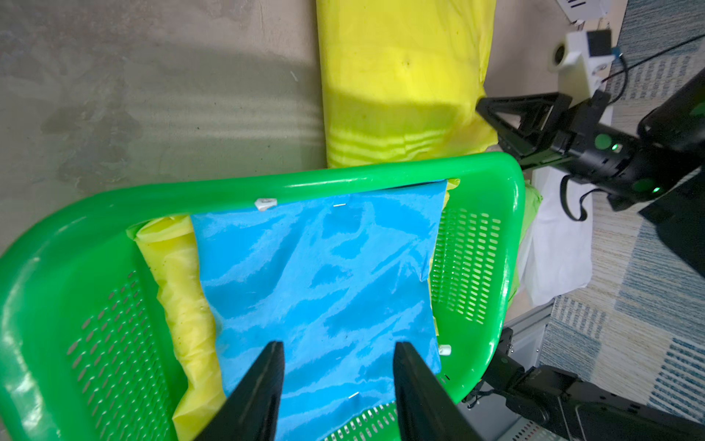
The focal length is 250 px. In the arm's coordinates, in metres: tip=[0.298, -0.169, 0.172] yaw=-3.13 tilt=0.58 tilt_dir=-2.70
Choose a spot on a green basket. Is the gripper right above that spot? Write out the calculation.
Green basket: at (94, 379)
Where the gripper would land: (273, 258)
Error right in the picture ≈ -0.099 m
Error up in the picture ≈ -0.034 m
Picture right, in the arm's axes = (cos(yaw), sin(yaw)) = (cos(-3.13), sin(-3.13)) = (-1.000, -0.012)
Picture up, in the arm's axes = (-sin(yaw), cos(yaw)) = (0.012, -1.000)
Move = error right · picture right + error up · picture up = -0.099 · (-1.000, -0.012) + (-0.034) · (0.012, -1.000) = (0.099, 0.035) m
Target = tip + move = (0.298, -0.169) + (0.099, 0.035) = (0.397, -0.134) m
Distance to move = √(0.099² + 0.035²) = 0.105 m
Lined up (within 0.02 m)? 0.105 ≥ 0.02, so no
